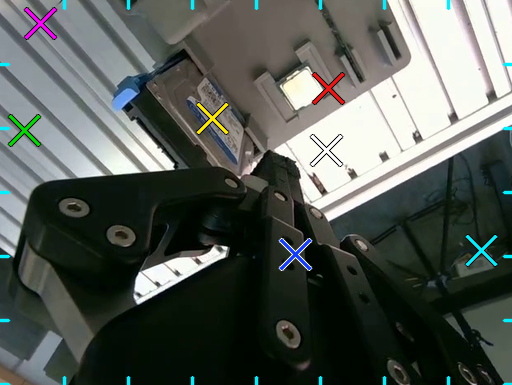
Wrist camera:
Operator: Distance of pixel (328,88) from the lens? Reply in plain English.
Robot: Roughly 31.7 centimeters.
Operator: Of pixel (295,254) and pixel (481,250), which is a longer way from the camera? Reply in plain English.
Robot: Pixel (481,250) is further.
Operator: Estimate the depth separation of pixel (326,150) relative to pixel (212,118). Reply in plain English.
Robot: Approximately 11.8 centimeters.
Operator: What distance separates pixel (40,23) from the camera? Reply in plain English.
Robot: Around 31.0 centimeters.
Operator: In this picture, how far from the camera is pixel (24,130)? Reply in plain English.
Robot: 36.6 centimeters or so.
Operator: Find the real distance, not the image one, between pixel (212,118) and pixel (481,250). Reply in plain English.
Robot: The distance is about 163.4 centimeters.
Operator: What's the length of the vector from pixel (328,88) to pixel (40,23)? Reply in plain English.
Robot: About 28.5 centimeters.
